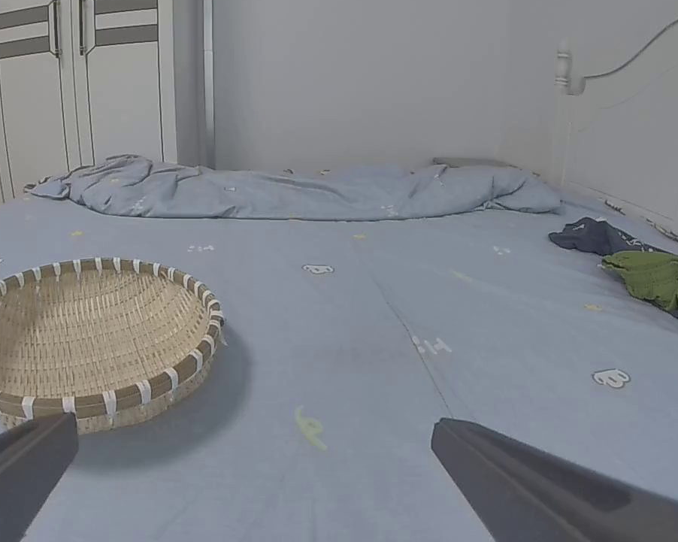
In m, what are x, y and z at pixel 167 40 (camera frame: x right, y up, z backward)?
(-0.570, 0.801, -1.119)

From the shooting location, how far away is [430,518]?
10.82 inches

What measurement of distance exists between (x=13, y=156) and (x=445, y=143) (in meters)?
2.043

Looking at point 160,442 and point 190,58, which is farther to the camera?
point 190,58

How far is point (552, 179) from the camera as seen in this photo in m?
1.546

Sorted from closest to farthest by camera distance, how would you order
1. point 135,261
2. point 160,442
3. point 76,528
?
point 76,528
point 160,442
point 135,261

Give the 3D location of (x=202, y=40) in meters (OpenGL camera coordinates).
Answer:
(-0.600, 1.072, -1.536)

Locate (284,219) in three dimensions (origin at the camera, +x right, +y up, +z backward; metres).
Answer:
(-0.125, 0.119, -0.895)

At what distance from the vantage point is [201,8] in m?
1.468

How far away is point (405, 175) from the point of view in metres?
1.131

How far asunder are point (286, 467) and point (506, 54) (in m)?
2.217

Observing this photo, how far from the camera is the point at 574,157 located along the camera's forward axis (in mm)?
1403

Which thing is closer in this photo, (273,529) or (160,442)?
(273,529)

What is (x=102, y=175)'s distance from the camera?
3.077 ft

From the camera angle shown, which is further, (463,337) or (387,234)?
(387,234)

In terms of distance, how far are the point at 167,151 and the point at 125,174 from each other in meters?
0.374

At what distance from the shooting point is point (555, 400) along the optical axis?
402 millimetres

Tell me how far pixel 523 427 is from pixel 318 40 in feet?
5.949

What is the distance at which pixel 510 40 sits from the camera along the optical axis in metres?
1.789

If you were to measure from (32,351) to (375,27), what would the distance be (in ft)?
6.292

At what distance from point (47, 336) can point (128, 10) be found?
4.096 feet

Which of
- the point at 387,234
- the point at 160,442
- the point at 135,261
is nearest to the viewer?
the point at 160,442

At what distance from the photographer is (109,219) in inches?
31.70
